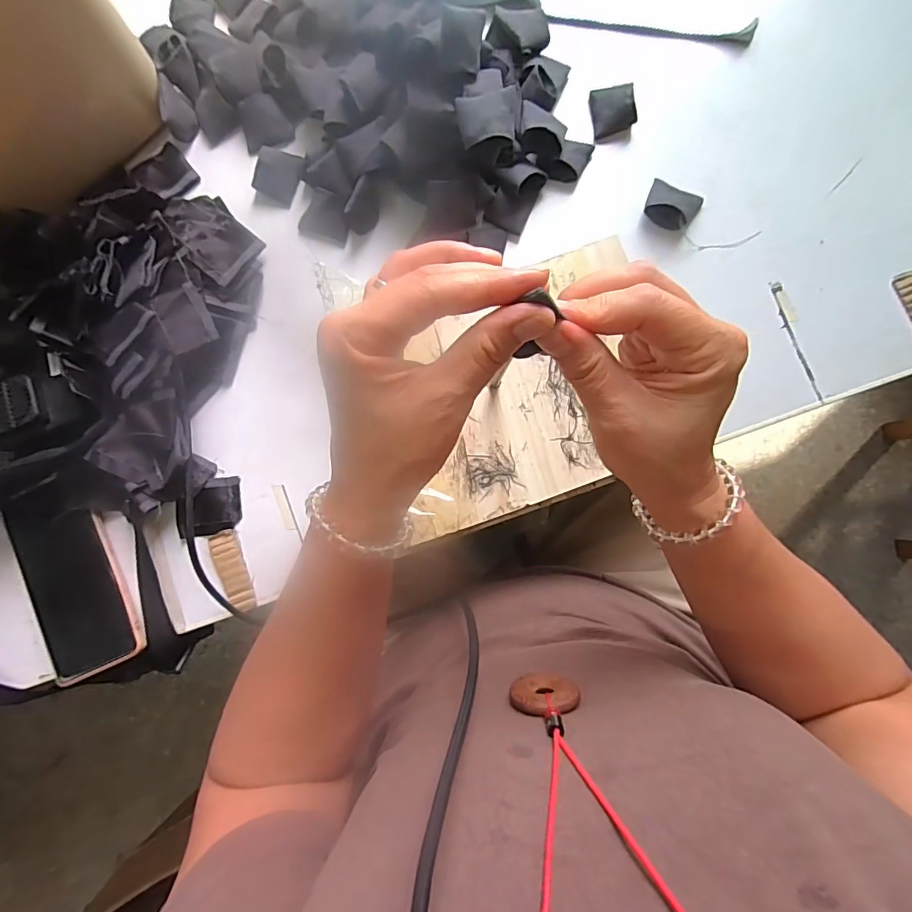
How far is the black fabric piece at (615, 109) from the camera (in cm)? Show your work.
Edges: (609, 87), (617, 136)
Real size ≈ 4.3 cm
Size in the image = √((617 − 609)² + (136 − 87)²) = 50 px
Focal length ≈ 480 px
Distance = focal length × real size / size in the image = 480 × 4.3 / 50 = 41.3 cm
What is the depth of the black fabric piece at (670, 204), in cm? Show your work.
Edges: (646, 197), (694, 217)
Real size ≈ 4.4 cm
Size in the image = √((694 − 646)² + (217 − 197)²) = 52 px
Distance = focal length × real size / size in the image = 480 × 4.4 / 52 = 40.6 cm
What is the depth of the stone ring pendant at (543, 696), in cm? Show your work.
Edges: (508, 696), (580, 696)
Real size ≈ 4.0 cm
Size in the image = 580 − 508 = 72 px
Distance = focal length × real size / size in the image = 480 × 4.0 / 72 = 26.7 cm
